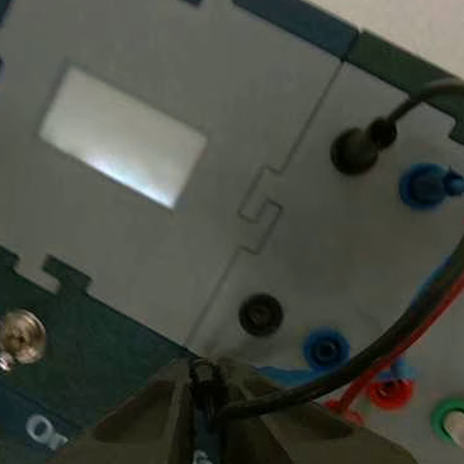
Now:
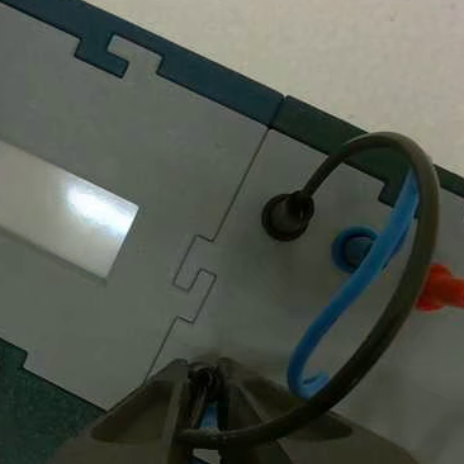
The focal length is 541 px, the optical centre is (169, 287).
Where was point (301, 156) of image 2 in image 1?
[374, 91]
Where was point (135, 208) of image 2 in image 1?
[202, 139]
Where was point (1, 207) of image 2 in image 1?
[71, 134]
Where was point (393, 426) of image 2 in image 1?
[448, 361]
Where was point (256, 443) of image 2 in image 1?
on the gripper
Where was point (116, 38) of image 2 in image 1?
out of view
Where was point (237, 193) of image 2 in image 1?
[307, 126]
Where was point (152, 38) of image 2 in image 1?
out of view
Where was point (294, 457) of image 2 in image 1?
on the gripper
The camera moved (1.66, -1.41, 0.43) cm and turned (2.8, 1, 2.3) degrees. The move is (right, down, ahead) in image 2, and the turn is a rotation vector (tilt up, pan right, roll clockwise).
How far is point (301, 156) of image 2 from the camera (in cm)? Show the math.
In image 1: (374, 91)
Lens distortion: small
Corrected for the turn = (374, 91) rotated by (-2.8, -1, -2.3) degrees = (353, 114)
Parallax in x = 353 - 301 = 52 px
Pixels from centre = 353 - 169 = 184 px
Depth = (focal length · move right - pixels from centre · move ahead) / parallax = (541 · 1.66 - 184 · 0.43) / 52 = (898.06 - 79.12) / 52 = 818.94 / 52 = 15.7 cm
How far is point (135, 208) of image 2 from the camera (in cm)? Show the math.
In image 1: (202, 139)
Lens distortion: small
Corrected for the turn = (202, 139) rotated by (-2.8, -1, -2.3) degrees = (187, 166)
Parallax in x = 187 - 135 = 52 px
Pixels from centre = 187 - 169 = 18 px
Depth = (focal length · move right - pixels from centre · move ahead) / parallax = (541 · 1.66 - 18 · 0.43) / 52 = (898.06 - 7.74) / 52 = 890.32 / 52 = 17.1 cm
